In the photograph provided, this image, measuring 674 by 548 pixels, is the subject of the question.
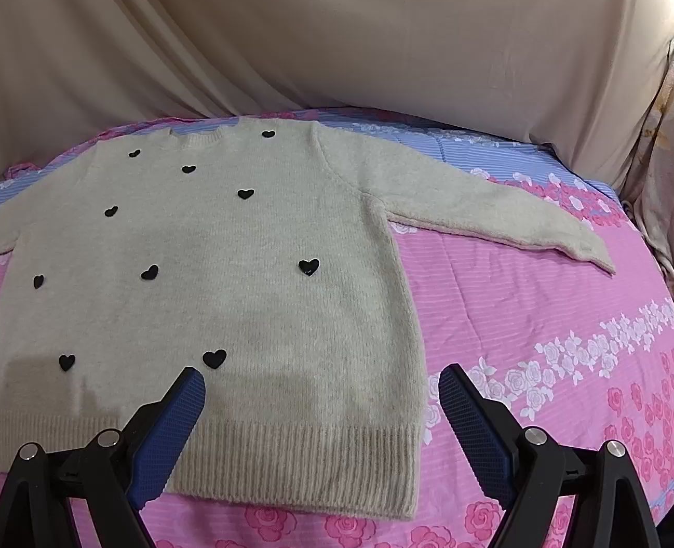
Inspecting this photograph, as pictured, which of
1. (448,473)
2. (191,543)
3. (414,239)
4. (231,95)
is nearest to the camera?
(191,543)

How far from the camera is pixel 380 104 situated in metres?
0.56

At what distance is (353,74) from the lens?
1.607 feet

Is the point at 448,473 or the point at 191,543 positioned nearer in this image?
the point at 191,543

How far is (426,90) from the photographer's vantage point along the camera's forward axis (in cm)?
50.5

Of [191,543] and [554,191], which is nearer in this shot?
[191,543]

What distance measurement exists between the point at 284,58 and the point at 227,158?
0.933ft

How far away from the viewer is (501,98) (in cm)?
48.7

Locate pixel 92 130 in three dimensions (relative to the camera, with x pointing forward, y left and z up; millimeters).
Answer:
(461, 490, 300)

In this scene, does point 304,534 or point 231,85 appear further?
point 231,85

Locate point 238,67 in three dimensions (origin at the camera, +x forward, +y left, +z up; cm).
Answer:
(47.0, 17.2, 37.2)

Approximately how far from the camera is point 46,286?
21.5 cm

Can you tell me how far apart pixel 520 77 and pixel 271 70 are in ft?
1.49

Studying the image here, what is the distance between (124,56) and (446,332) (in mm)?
641

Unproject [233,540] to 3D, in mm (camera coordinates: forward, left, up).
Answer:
(123, 55, -145)

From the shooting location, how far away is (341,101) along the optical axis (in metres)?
0.56

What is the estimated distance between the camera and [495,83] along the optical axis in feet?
1.52

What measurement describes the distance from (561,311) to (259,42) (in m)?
0.57

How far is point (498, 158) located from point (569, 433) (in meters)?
0.49

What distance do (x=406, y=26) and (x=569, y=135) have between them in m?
0.37

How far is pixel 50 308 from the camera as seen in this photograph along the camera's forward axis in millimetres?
206

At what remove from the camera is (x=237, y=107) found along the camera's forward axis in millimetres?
550

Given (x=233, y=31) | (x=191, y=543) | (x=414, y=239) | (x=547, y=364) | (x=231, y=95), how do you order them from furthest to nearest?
1. (x=231, y=95)
2. (x=233, y=31)
3. (x=414, y=239)
4. (x=547, y=364)
5. (x=191, y=543)
